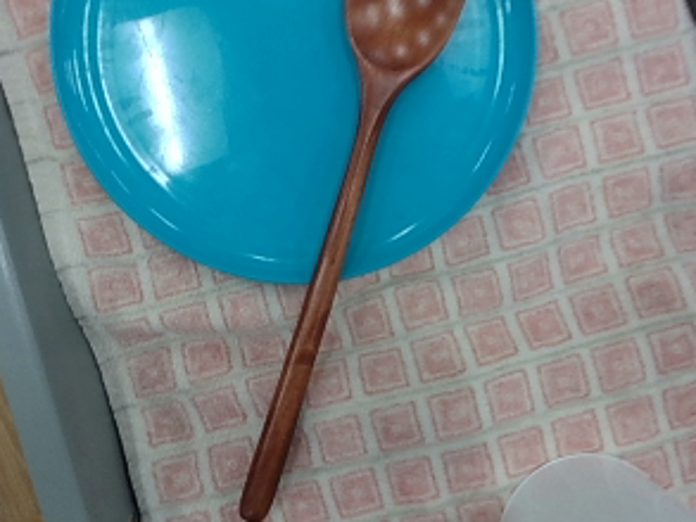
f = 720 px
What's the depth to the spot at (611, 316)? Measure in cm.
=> 28.2
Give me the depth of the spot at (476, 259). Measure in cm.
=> 28.0
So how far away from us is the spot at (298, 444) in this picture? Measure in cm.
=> 28.2
